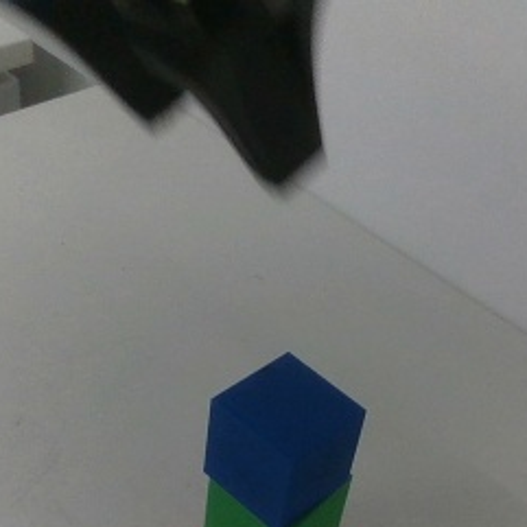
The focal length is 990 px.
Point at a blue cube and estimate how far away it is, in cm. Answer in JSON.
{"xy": [285, 423], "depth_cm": 42.2}
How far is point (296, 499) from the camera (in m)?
0.44
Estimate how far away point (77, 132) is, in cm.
84.8
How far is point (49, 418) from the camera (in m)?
0.61
